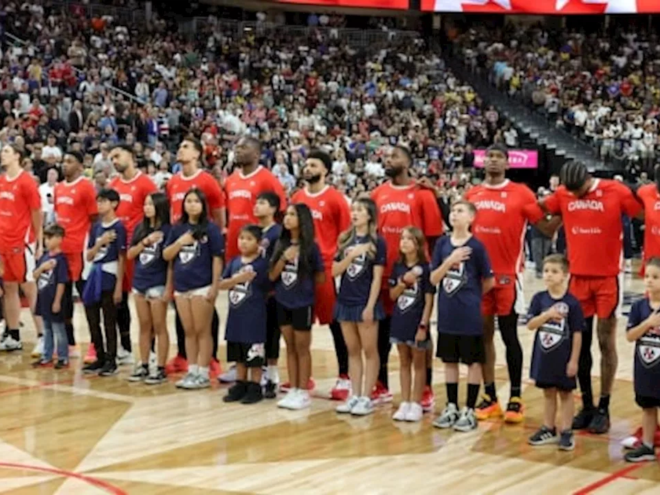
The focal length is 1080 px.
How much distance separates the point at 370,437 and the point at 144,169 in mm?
9815

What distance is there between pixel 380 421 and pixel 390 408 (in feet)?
1.27

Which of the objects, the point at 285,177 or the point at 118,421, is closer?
the point at 118,421

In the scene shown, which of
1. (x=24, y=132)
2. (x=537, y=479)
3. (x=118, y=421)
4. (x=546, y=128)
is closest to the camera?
(x=537, y=479)

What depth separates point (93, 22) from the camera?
76.7 feet

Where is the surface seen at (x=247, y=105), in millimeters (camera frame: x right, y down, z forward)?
(-1714, -2960, 22582)

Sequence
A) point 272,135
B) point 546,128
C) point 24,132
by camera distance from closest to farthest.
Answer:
point 24,132
point 272,135
point 546,128

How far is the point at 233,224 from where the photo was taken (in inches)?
317

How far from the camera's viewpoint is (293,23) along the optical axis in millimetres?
30971

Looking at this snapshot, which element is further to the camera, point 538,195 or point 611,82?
point 611,82

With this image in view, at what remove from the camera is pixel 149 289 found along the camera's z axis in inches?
316

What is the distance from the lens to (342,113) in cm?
2488

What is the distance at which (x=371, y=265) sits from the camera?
23.0ft

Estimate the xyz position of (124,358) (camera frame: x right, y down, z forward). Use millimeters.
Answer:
(-1688, 910, 8862)

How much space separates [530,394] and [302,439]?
2154 mm

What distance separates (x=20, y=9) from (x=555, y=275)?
58.2 ft

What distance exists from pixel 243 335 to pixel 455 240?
1.63m

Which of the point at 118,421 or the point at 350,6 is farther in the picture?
the point at 350,6

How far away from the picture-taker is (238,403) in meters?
7.44

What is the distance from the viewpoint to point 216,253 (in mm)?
7737

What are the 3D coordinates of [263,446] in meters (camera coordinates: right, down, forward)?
(-0.38, 1.15, 6.27)

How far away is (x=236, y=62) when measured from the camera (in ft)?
86.0

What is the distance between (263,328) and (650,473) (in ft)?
8.98
